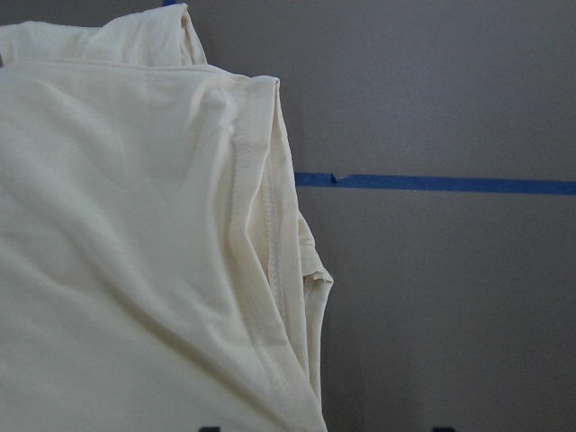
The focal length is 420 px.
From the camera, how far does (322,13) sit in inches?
12.83

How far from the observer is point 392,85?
30.3cm

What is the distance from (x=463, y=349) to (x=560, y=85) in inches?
8.20

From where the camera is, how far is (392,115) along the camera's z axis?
0.293 m

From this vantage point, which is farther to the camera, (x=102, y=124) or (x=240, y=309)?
(x=102, y=124)

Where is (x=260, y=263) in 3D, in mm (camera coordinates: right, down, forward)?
(-17, 29, 245)

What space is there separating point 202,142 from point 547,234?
22.8cm

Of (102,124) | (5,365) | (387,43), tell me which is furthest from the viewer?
(387,43)

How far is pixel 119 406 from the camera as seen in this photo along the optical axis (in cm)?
21.8

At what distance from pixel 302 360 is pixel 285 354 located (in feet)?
0.035

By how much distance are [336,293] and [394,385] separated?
0.195 feet

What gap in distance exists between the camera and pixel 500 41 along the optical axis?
1.039 ft

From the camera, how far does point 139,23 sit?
308 mm

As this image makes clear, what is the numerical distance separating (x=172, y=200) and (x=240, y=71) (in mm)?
116

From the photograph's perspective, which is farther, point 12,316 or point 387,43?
point 387,43

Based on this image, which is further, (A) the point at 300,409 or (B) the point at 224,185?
(B) the point at 224,185

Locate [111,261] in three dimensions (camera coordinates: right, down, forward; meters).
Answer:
(-0.101, 0.027, 0.237)

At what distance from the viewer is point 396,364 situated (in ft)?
0.772

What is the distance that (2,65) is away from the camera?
290mm

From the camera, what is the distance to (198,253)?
0.242 metres

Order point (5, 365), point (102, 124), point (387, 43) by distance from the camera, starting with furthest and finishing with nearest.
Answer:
point (387, 43)
point (102, 124)
point (5, 365)

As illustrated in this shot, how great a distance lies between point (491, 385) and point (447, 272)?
0.066 meters

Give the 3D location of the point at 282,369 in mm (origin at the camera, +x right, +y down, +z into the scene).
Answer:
(-4, 84, 225)
